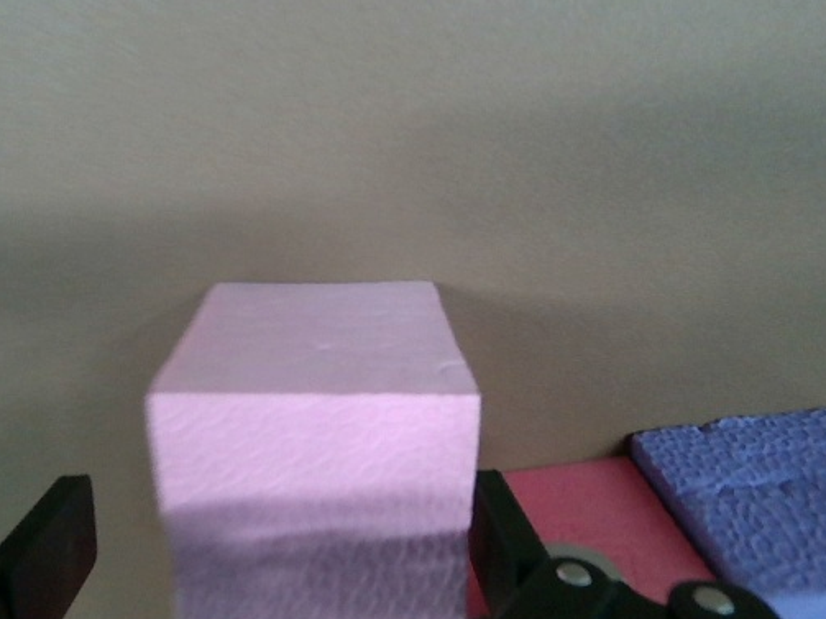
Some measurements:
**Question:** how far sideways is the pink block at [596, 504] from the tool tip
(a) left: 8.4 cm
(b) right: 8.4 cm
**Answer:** b

